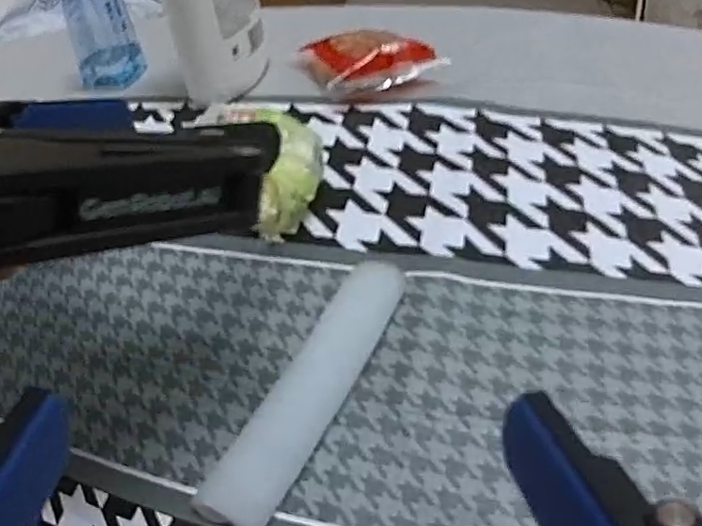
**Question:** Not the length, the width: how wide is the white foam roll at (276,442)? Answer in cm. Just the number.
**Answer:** 2.2

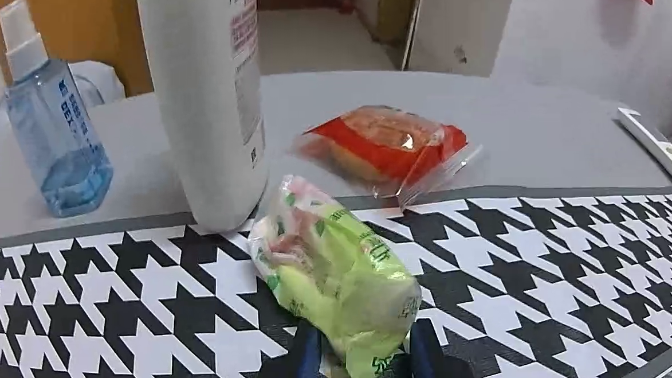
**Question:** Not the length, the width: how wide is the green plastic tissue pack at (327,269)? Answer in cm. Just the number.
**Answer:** 4.1

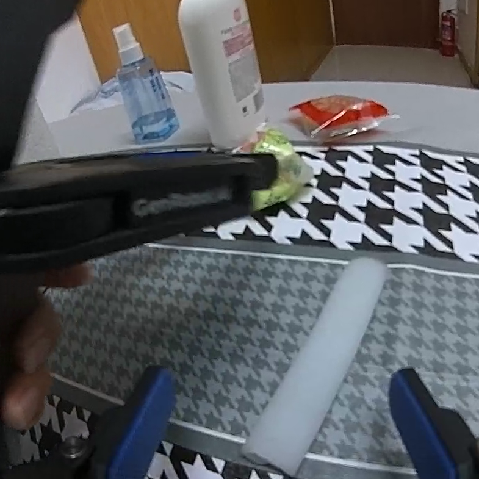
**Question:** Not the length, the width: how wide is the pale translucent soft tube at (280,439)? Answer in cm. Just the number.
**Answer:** 2.2

